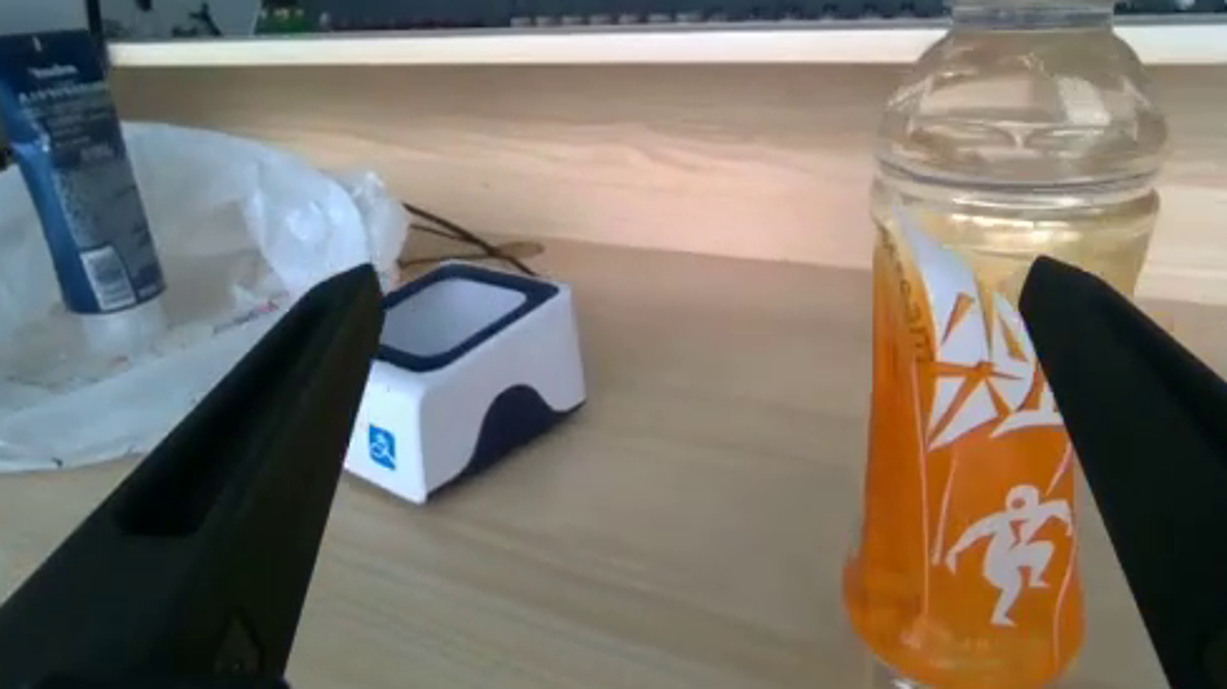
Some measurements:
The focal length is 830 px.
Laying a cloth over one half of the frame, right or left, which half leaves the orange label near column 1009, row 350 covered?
Right
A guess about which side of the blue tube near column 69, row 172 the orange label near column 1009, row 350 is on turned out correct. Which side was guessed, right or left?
Right
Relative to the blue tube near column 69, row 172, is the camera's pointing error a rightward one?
Yes
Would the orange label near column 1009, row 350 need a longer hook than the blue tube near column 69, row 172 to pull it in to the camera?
No
